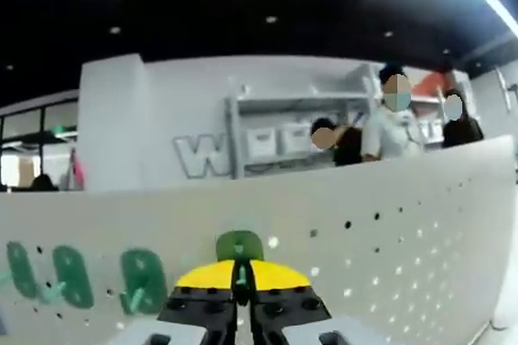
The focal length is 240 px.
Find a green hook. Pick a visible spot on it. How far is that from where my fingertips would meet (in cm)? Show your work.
Where the fingertips would meet: at (234, 241), depth ≈ 12.4 cm
Green hook: at (239, 246), depth ≈ 11.7 cm
Ahead = object depth − fingertip depth = 11.7 − 12.4 = -0.7 cm
Right of the fingertips ≈ 0.3 cm
Down from the fingertips ≈ 0.0 cm
Straight-line distance = √(ahead² + right² + down²) = √((-0.7)² + 0.3² + 0.0²) = 0.8 cm
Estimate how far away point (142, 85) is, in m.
2.517
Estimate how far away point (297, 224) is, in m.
0.135
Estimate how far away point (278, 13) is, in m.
2.167
